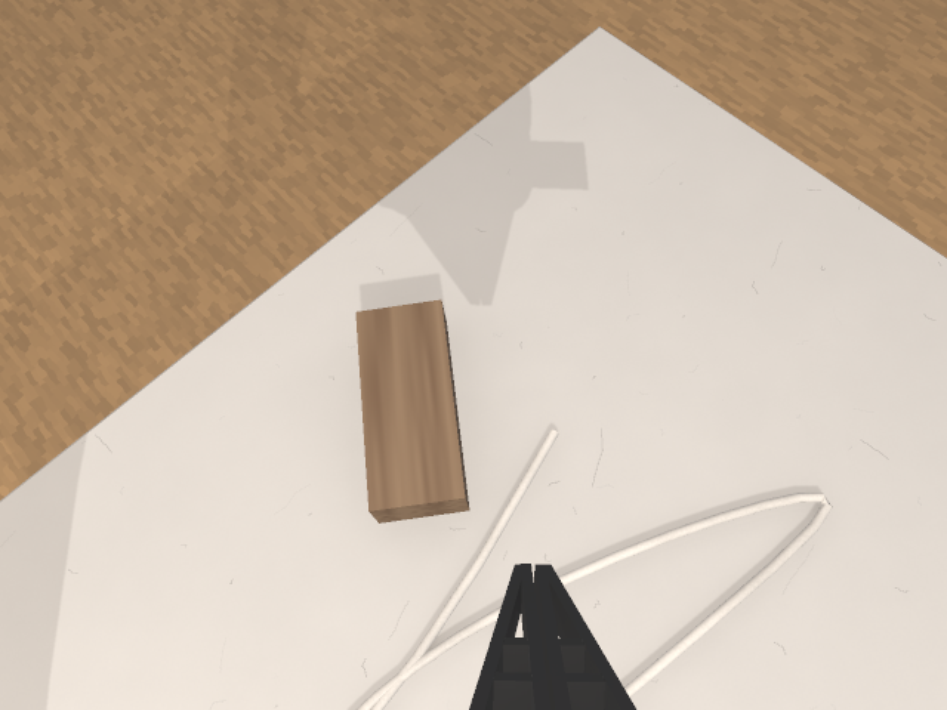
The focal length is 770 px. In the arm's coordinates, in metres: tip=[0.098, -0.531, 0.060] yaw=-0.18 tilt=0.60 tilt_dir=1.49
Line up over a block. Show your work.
Block: pixel (410, 413)
Where the gripper would land if it went straight down: (534, 627)
Error right in the picture ≈ -0.040 m
Error up in the picture ≈ 0.066 m
Picture right, in the arm's axes = (cos(yaw), sin(yaw)) = (cos(-0.18), sin(-0.18)) = (0.984, -0.179)
Picture up, in the arm's axes = (-sin(yaw), cos(yaw)) = (0.179, 0.984)
Move = error right × picture right + error up × picture up = -0.040 × (0.984, -0.179) + 0.066 × (0.179, 0.984) = (-0.028, 0.072) m
New position = tip + move = (0.098, -0.531) + (-0.028, 0.072) = (0.070, -0.459) m
Length of the move = √((-0.028)² + 0.072²) = 0.077 m
Lined up before moving (within 0.02 m)? 0.077 ≥ 0.02, so no
